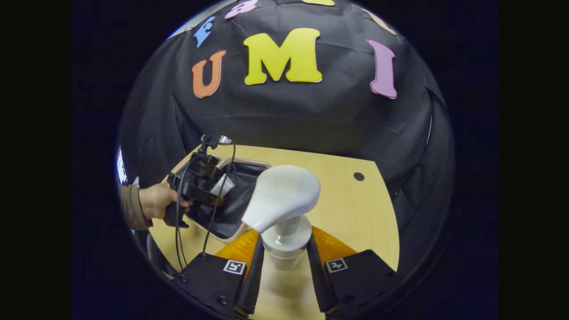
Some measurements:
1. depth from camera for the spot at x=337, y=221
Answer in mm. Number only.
386
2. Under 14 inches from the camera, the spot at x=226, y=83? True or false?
false
